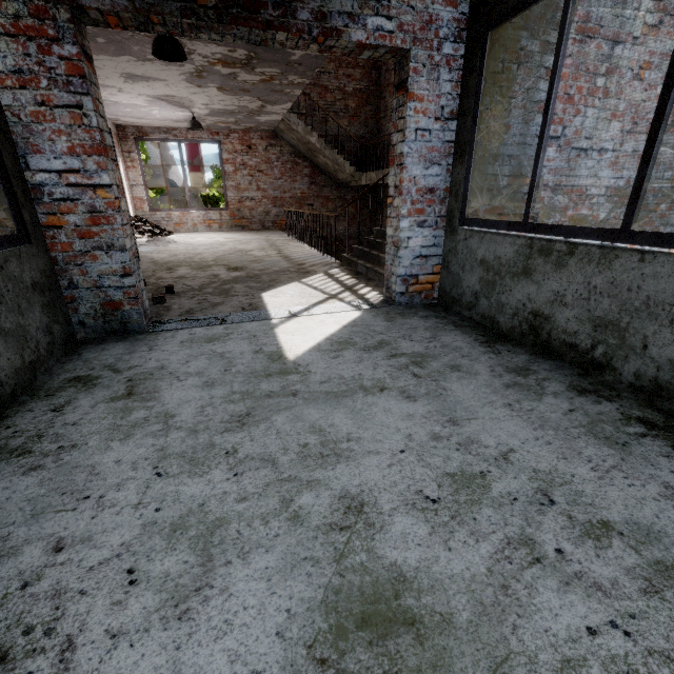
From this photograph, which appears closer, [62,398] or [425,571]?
[425,571]

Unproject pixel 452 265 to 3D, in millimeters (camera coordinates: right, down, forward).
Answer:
(1172, -723, 3426)

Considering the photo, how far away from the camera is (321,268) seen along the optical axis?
18.4 ft

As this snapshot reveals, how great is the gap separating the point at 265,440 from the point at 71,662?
0.90 m

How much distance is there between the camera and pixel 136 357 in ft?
8.16

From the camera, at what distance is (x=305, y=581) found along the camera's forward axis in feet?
3.35

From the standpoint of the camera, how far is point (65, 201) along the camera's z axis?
2.46m

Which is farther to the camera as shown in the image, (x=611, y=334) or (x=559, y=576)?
(x=611, y=334)

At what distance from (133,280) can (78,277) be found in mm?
376

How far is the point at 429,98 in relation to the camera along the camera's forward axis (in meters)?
2.96

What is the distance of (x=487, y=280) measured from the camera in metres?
2.99

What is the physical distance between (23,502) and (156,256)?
21.4 feet

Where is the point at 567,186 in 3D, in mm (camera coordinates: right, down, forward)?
(2553, -1665, 3738)

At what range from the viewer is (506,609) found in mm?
950

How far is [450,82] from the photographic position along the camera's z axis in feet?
9.74

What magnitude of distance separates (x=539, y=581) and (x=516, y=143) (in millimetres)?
3751

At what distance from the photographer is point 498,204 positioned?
356 centimetres

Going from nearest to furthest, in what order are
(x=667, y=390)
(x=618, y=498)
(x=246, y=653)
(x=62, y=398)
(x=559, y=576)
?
(x=246, y=653)
(x=559, y=576)
(x=618, y=498)
(x=667, y=390)
(x=62, y=398)

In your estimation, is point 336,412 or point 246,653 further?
point 336,412

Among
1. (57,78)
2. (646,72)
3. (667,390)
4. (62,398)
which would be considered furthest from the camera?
(646,72)

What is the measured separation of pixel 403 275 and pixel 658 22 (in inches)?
140

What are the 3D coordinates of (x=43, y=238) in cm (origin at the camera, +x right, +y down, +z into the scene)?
(-215, -72, 247)

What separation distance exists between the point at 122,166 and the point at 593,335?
1281 centimetres
